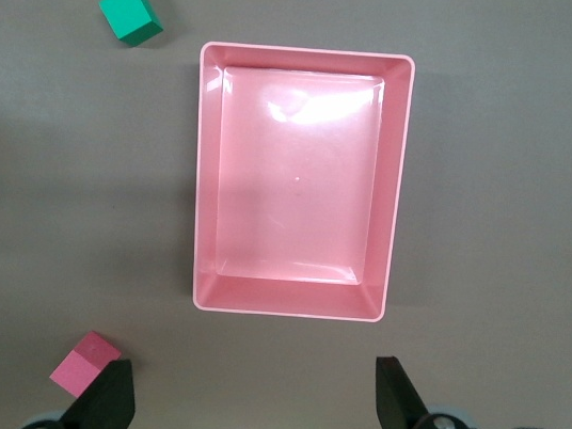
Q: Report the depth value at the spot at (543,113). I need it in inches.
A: Depth: 22.0 inches.
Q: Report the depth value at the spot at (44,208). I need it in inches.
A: Depth: 23.5 inches.
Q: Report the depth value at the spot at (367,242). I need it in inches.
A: Depth: 23.5 inches.
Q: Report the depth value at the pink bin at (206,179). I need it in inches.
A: Depth: 21.1 inches.
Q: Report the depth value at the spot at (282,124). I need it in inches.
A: Depth: 22.3 inches.
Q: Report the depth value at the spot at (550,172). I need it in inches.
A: Depth: 22.6 inches.
